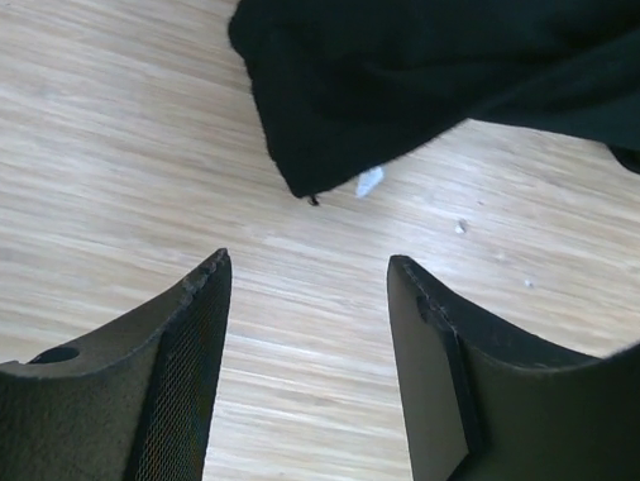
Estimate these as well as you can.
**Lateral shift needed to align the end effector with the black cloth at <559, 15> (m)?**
My estimate is 0.094 metres right.

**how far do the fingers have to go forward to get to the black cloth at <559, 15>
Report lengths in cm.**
9.4 centimetres in the pointing direction.

